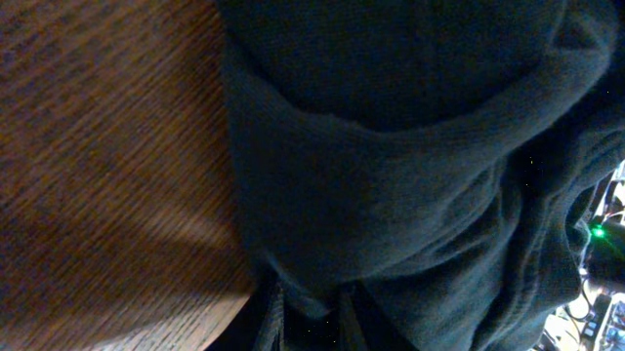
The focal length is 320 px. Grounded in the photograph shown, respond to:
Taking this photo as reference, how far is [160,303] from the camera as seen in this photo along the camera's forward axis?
0.079 m

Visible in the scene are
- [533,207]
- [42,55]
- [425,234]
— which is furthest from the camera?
[533,207]

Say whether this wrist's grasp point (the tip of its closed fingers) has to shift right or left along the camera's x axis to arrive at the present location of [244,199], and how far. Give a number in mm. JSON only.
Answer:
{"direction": "left", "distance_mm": 17}

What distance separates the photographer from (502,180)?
0.094m

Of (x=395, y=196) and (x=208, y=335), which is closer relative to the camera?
(x=395, y=196)

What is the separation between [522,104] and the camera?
0.212ft

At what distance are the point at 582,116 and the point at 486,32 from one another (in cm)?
5.1

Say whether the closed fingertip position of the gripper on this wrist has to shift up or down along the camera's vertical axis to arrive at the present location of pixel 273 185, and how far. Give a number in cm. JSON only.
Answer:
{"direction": "up", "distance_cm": 3.1}

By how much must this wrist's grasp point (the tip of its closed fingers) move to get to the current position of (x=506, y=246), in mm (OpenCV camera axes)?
(67, -10, 13)

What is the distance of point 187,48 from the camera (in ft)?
0.222

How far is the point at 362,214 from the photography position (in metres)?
0.068

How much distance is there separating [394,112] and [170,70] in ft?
0.158

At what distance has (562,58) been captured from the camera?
2.59 inches

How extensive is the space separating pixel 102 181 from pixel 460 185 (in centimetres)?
7.6

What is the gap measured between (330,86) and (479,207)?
0.169 ft

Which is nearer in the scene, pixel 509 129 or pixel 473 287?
pixel 509 129

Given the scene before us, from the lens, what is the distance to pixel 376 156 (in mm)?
61

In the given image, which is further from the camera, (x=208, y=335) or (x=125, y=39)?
(x=208, y=335)

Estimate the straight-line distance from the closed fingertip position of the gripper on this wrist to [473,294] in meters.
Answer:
0.058

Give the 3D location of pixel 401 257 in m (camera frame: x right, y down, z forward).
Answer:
(0.022, 0.020, 0.079)

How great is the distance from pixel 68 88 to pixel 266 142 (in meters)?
0.037

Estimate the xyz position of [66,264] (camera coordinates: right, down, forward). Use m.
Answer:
(-0.050, 0.018, 0.063)

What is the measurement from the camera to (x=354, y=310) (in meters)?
0.071

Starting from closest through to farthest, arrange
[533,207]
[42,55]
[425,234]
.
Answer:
[42,55] → [425,234] → [533,207]

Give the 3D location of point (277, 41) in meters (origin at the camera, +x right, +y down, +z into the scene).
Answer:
(-0.007, -0.026, 0.062)

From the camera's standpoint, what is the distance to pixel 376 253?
0.243ft

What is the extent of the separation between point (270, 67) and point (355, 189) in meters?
0.030
